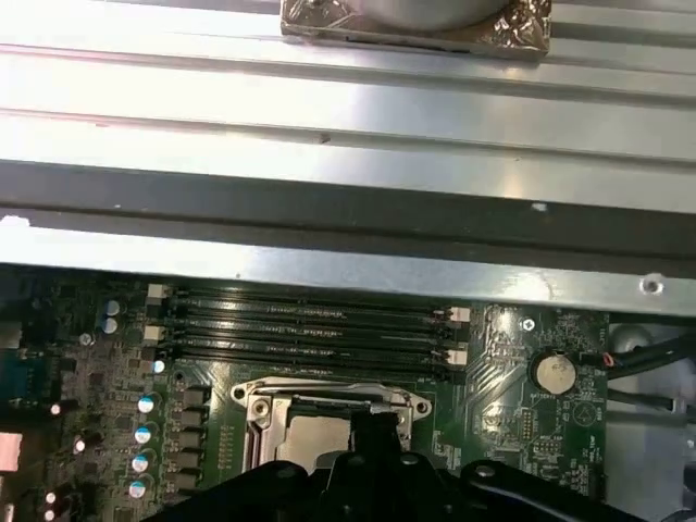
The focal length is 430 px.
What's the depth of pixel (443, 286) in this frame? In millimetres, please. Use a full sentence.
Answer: The distance from the camera to pixel (443, 286) is 196 millimetres.
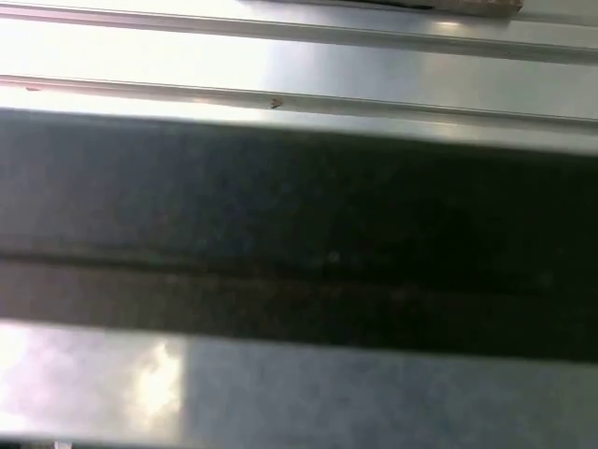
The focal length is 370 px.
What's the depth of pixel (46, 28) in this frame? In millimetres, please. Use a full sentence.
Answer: The distance from the camera to pixel (46, 28) is 200 millimetres.
